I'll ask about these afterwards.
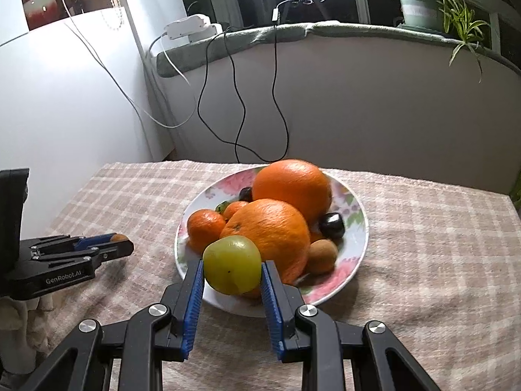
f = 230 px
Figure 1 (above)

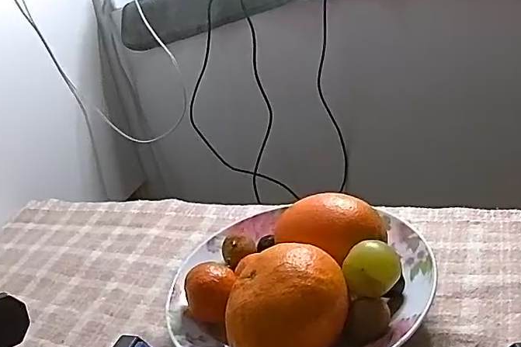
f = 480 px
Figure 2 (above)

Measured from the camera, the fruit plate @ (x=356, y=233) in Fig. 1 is 17.6 centimeters away.
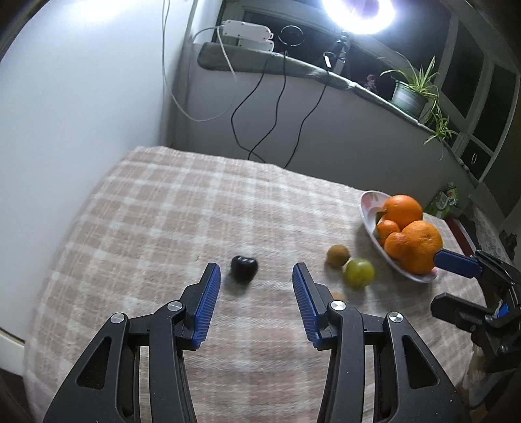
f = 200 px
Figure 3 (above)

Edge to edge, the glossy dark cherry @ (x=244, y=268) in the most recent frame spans 2.4 centimeters.
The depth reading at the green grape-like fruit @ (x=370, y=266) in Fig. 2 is 26.4 centimeters.
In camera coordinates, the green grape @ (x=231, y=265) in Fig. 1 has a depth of 10.9 centimeters.
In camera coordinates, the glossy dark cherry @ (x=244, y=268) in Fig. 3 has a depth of 16.9 centimeters.
